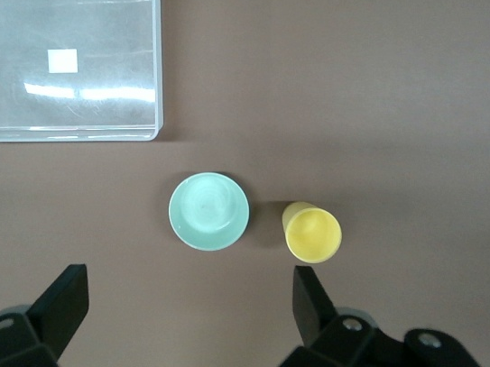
The distance from the gripper fingertips to the yellow cup is what?
A. 27 cm
B. 43 cm
C. 68 cm
D. 108 cm
B.
